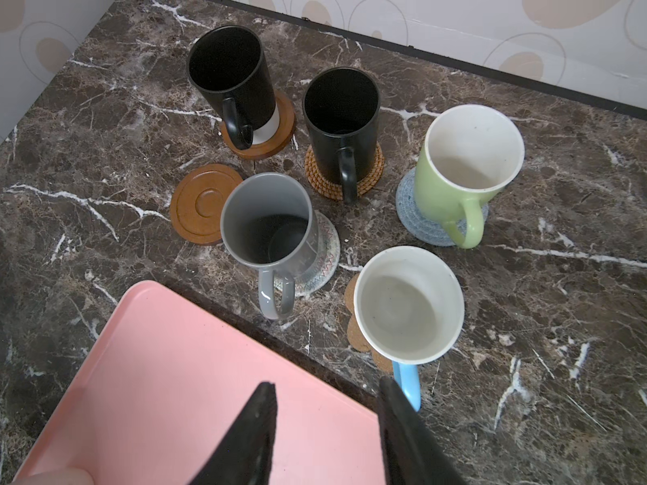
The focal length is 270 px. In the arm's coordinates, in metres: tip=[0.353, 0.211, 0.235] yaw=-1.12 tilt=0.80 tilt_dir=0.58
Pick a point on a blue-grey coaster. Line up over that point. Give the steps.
Blue-grey coaster: at (426, 229)
Spot straight below the gripper: (349, 356)
Offset right in the image ≈ 0.094 m
Offset up in the image ≈ 0.133 m
Image right, in the arm's axes = (cos(yaw), sin(yaw)) = (cos(-1.12), sin(-1.12)) = (0.436, -0.900)
Image up, in the arm's axes = (-sin(yaw), cos(yaw)) = (0.900, 0.436)
Move = offset right * image right + offset up * image up = 0.094 * (0.436, -0.900) + 0.133 * (0.900, 0.436) = (0.161, -0.027) m
Goal = tip + move = (0.353, 0.211) + (0.161, -0.027) = (0.514, 0.184) m
Length of the move = sqrt(0.161^2 + (-0.027)^2) = 0.163 m
Lined up to begin with (within 0.02 m)? 0.163 >= 0.02, so no
